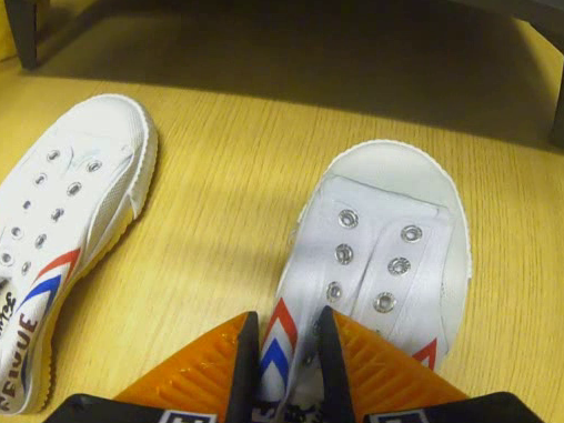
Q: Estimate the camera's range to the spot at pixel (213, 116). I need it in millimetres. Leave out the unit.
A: 217
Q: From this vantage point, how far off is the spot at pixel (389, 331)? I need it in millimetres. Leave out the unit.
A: 134
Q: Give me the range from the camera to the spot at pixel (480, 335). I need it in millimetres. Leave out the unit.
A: 157
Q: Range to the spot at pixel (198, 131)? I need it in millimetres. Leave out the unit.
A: 212
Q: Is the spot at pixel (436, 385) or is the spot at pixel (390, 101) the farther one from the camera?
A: spot at pixel (390, 101)
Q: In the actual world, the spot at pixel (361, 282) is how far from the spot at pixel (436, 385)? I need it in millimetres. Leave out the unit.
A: 61
